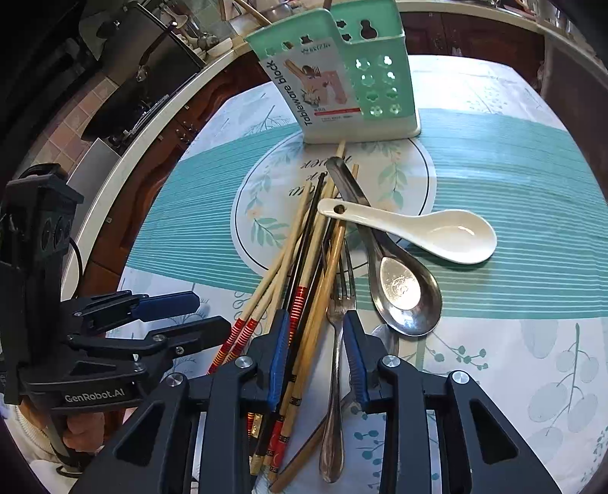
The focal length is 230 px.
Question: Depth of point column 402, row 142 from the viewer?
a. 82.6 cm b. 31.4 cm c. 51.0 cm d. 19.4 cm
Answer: d.

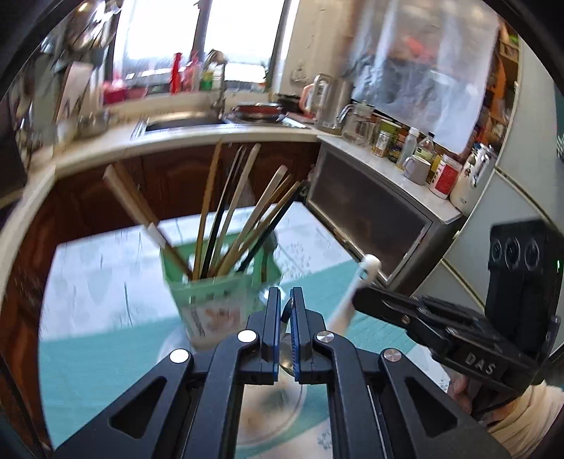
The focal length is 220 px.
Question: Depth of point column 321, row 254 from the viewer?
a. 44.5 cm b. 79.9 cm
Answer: a.

